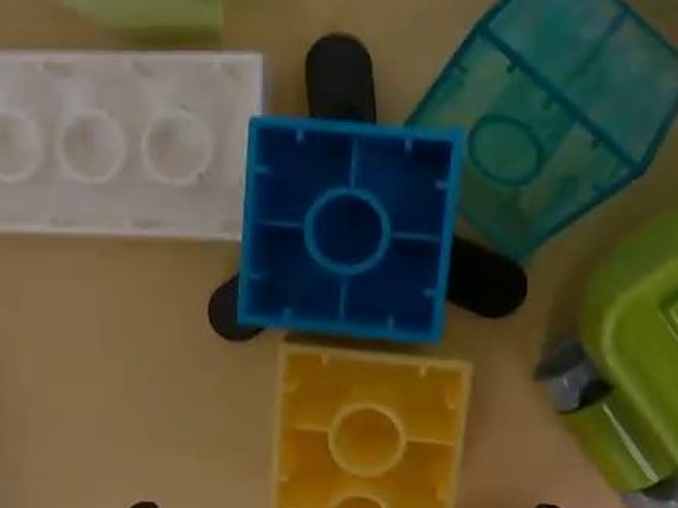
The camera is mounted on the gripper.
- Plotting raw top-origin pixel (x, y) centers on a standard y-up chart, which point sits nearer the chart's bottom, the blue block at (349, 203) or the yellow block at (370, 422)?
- the blue block
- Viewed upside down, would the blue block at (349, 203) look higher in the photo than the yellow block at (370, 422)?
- no
